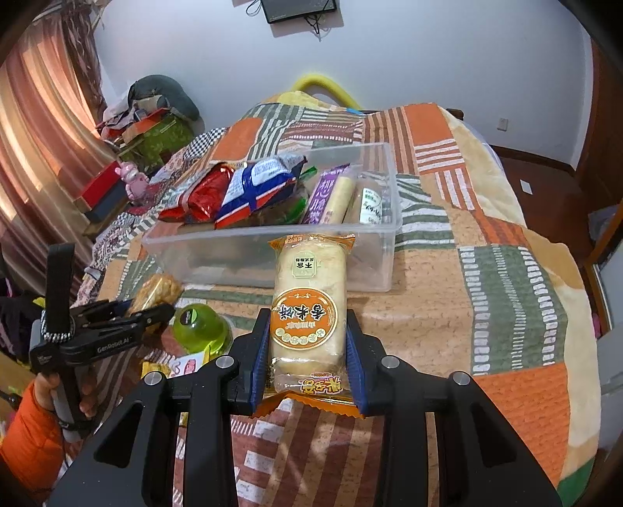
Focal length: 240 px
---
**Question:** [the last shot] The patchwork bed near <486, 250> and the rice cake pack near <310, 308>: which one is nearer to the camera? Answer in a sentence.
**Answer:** It's the rice cake pack.

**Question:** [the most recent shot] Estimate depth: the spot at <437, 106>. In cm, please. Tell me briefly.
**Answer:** 46.2 cm or so.

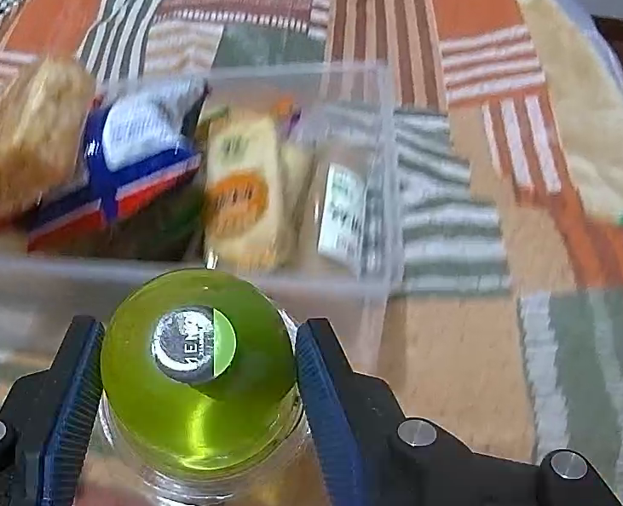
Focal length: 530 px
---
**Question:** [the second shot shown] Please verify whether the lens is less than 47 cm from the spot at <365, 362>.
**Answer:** yes

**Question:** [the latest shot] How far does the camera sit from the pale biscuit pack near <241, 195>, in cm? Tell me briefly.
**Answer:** 21.5 cm, roughly.

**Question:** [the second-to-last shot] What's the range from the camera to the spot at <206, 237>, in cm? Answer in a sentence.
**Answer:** It's roughly 18.6 cm from the lens.

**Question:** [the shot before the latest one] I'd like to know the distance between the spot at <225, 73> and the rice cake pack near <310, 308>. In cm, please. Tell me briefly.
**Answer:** approx 170.5 cm

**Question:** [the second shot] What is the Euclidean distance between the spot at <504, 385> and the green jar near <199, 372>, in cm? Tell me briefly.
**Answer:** Roughly 15.5 cm in a straight line.

